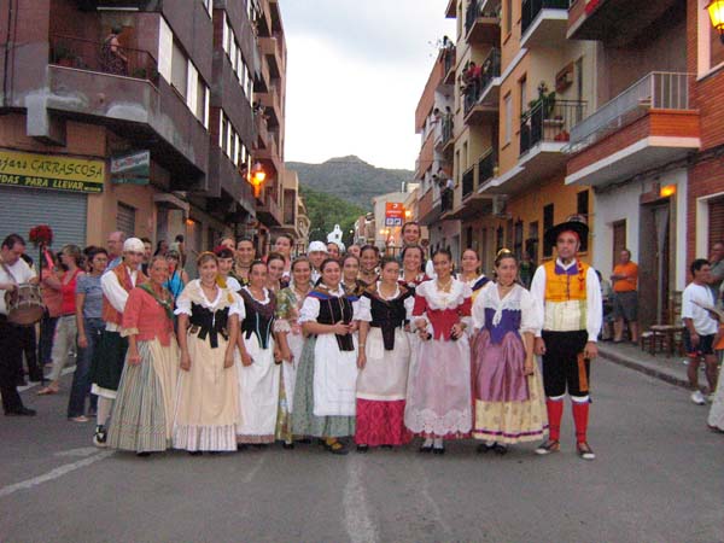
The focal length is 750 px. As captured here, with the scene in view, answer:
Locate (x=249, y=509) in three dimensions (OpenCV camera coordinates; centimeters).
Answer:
(-76, 161, 508)

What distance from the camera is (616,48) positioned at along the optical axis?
62.4ft

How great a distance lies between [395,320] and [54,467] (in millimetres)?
3186

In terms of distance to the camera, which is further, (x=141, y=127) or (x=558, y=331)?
(x=141, y=127)

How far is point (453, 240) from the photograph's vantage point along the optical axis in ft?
139

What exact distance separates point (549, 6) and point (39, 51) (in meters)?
13.0

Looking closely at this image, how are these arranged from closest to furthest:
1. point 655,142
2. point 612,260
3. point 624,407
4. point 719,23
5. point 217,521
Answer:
point 217,521 < point 624,407 < point 719,23 < point 655,142 < point 612,260

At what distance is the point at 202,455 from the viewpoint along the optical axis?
6668 millimetres

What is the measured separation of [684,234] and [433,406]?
1034 centimetres

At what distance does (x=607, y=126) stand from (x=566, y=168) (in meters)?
4.18

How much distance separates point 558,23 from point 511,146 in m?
4.70

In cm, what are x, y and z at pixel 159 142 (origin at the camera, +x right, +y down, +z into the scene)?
(-474, -302, 1766)

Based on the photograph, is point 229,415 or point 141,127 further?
point 141,127

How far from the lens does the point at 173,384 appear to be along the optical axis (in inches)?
266

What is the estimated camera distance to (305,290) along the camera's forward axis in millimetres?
7539

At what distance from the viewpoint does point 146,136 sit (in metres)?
17.1

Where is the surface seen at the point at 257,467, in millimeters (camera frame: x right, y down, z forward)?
(-871, 1636, 6277)

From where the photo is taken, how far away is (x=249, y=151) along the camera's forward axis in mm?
32469

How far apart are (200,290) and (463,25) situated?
99.4 ft

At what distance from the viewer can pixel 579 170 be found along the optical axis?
18.3 m

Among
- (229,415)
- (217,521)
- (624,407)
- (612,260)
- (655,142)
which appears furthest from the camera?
(612,260)

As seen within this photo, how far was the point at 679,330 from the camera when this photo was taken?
44.1ft

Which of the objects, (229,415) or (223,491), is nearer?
(223,491)
